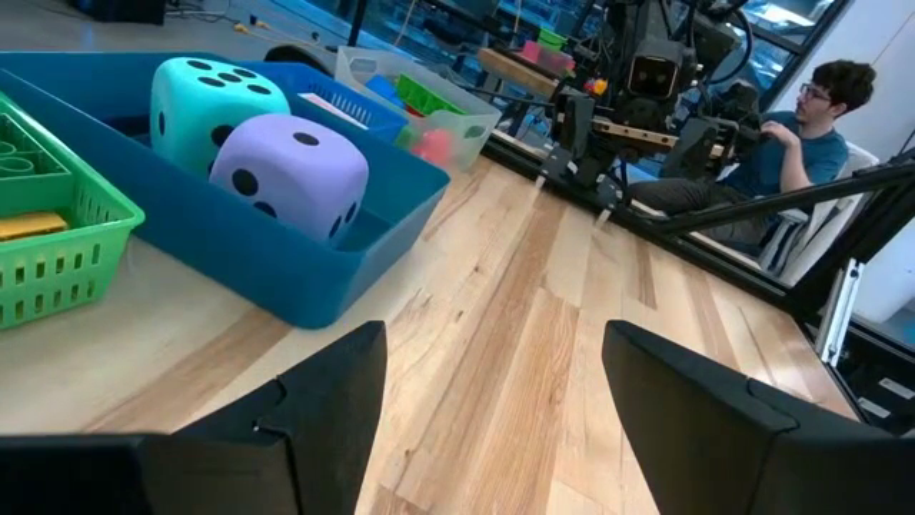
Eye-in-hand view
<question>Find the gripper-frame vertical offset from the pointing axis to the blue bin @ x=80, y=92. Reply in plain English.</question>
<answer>The up/down move of the end effector in its own frame that lines it up with the blue bin @ x=80, y=92 is 5.8 cm up.</answer>
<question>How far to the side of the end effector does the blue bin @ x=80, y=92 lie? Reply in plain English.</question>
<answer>27.8 cm left, approximately.</answer>
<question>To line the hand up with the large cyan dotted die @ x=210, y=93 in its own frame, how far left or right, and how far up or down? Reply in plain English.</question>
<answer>To line the gripper up with the large cyan dotted die @ x=210, y=93 in its own frame, it should move 17.9 cm left and 5.6 cm up.</answer>
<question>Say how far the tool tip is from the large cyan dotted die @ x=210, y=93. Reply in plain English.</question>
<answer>Around 29.7 cm to the large cyan dotted die @ x=210, y=93.</answer>
